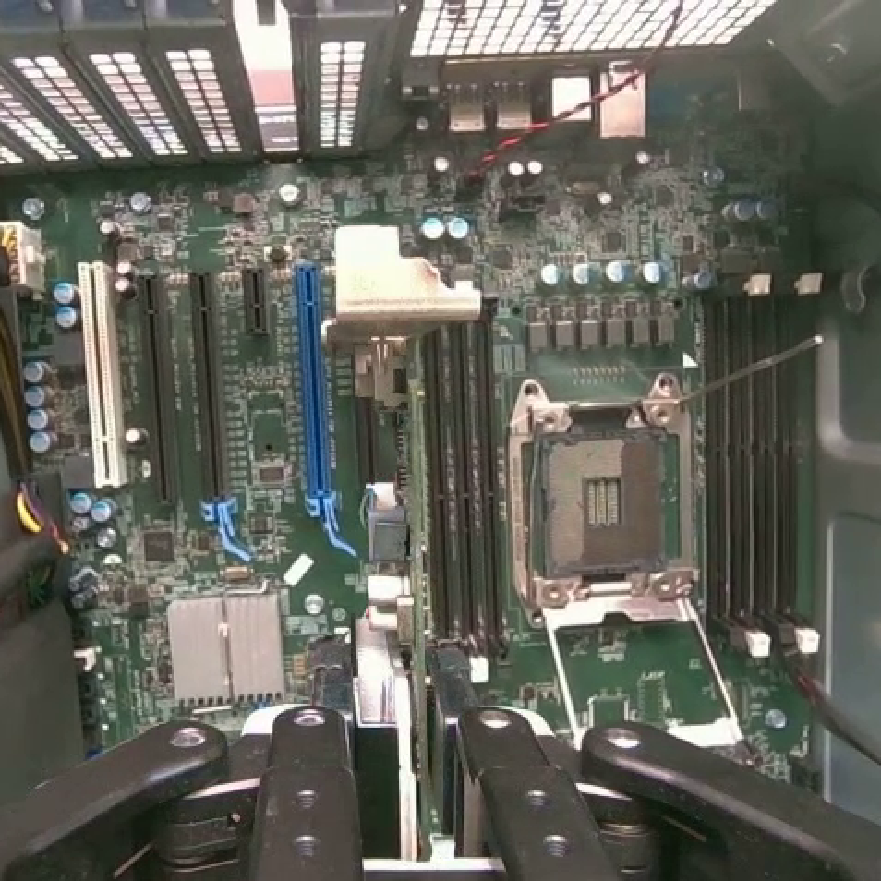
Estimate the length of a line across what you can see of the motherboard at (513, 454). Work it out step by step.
Physical size ≈ 30.6 cm
Edge pixels: (65, 490), (807, 432)
Size in pixels = √((807 - 65)² + (490 - 432)²) = 744 px
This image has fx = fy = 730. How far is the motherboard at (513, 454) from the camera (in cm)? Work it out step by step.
Distance = focal length × physical size / size in pixels = 730 × 30.6 / 744 = 30.0 cm
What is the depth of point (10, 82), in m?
0.201
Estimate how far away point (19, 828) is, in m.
0.079
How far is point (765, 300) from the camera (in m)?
0.292
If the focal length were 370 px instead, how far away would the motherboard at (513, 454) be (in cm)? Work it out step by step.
Distance = focal length × physical size / size in pixels = 370 × 30.6 / 744 = 15.2 cm
